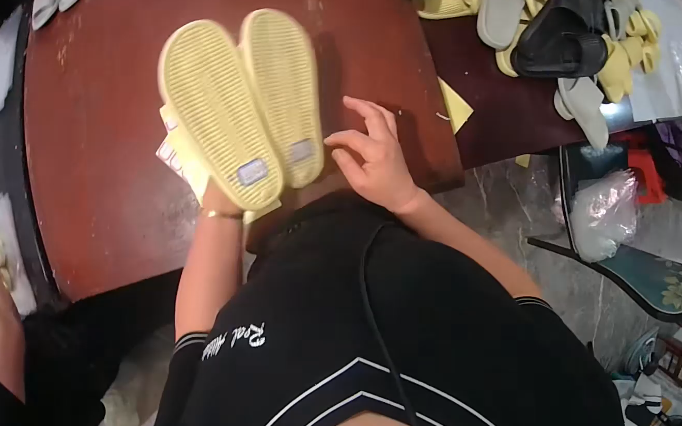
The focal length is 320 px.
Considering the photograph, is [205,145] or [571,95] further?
[571,95]

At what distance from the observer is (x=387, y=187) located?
1.224ft

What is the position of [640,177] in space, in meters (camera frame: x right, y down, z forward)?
(1.531, -0.209, 1.084)

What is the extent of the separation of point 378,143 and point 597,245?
1272mm

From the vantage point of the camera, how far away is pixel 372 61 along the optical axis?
0.529 meters

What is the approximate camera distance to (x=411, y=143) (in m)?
0.566

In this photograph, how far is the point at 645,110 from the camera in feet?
2.268

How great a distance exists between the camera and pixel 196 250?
14.54 inches

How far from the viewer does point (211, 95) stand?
32.7 centimetres

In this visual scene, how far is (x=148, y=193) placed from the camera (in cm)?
54.3

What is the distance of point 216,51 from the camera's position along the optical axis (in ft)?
1.049

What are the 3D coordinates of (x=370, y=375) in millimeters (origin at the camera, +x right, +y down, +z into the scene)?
(17, 103, 182)

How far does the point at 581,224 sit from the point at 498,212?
529 mm

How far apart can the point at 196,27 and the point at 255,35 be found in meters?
0.077

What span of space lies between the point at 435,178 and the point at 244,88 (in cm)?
38.5

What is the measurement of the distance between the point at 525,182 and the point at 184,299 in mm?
1727

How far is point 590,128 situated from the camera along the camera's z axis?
61.6 cm

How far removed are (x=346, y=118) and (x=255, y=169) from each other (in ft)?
0.754

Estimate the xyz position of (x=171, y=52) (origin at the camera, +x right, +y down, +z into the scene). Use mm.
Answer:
(-193, -180, 287)
